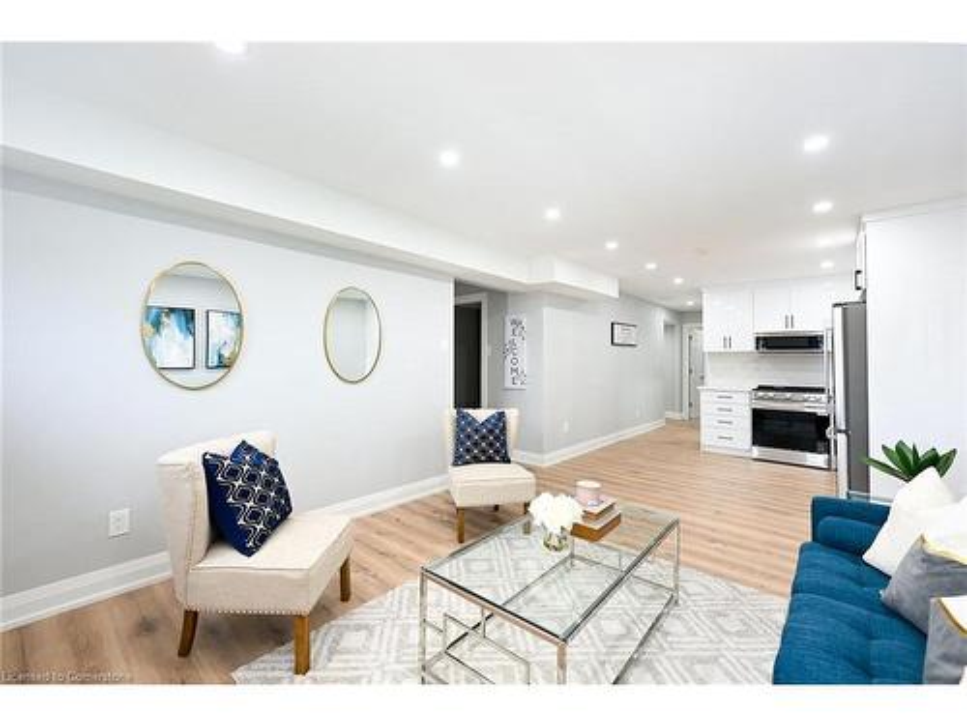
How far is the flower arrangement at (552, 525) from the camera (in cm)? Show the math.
Edge pixels: (555, 493), (555, 551)
Physical size ~ 26.6 cm
Size in pixels = 551 - 493 = 58 px
Focal length ~ 400 px
Depth = focal length * physical size / size in pixels = 400 * 26.6 / 58 = 183.4 cm
